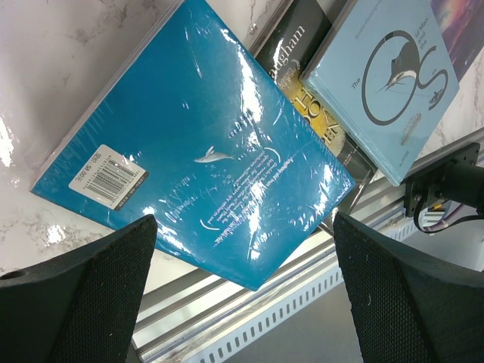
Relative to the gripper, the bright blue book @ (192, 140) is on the left.
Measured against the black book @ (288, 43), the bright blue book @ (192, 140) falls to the left in the image.
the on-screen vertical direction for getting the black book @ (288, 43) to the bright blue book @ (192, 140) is down
